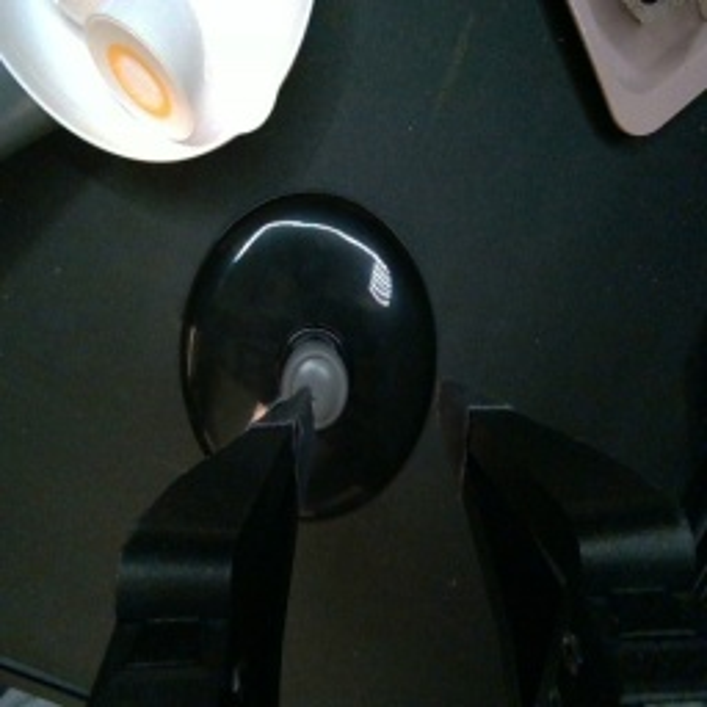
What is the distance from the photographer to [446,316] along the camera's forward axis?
0.704ft

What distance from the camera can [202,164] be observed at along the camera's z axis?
0.194 m

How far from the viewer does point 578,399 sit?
0.756ft

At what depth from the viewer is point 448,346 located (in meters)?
0.217

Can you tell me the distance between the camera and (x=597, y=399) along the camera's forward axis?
23.2 centimetres

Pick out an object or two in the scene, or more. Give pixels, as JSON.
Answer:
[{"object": "black counter", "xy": [526, 266]}, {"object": "pot lid", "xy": [305, 360]}, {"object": "pale ladle-like bowl", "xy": [249, 73]}]
